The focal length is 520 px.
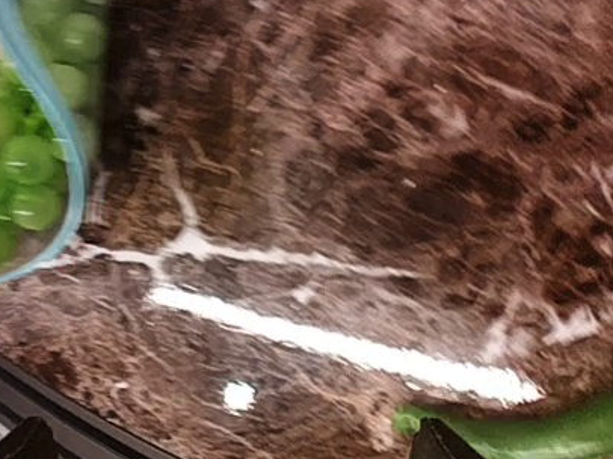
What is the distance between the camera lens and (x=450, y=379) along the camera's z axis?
18.3 centimetres

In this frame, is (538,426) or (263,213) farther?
(263,213)

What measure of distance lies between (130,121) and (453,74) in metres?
0.155

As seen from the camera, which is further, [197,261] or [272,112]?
[197,261]

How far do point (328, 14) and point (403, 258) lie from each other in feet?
0.325

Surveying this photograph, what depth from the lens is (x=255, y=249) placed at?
21.5cm

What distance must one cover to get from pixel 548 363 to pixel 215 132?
163 millimetres

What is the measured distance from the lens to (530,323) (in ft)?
0.556

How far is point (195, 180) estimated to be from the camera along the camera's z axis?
0.225 m

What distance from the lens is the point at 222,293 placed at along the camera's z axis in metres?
0.223

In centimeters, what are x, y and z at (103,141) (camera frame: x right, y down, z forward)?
(-10.4, -4.5, 24.9)

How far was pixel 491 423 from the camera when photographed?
176 mm

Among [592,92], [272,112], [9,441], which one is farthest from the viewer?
[272,112]

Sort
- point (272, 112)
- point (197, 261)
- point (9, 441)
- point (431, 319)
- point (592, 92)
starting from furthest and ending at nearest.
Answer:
point (197, 261) > point (272, 112) > point (431, 319) > point (592, 92) > point (9, 441)

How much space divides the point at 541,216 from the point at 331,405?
10.9cm

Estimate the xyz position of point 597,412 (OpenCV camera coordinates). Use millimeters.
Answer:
(103, 65, 156)

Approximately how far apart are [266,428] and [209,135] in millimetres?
132

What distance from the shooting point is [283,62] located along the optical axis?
203 millimetres

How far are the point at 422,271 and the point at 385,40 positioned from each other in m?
0.086

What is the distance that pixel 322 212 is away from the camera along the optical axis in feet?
0.658

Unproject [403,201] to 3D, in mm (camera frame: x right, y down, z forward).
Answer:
(36, -10, 187)

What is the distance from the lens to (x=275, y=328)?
213 millimetres

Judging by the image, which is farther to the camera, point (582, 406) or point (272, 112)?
point (272, 112)
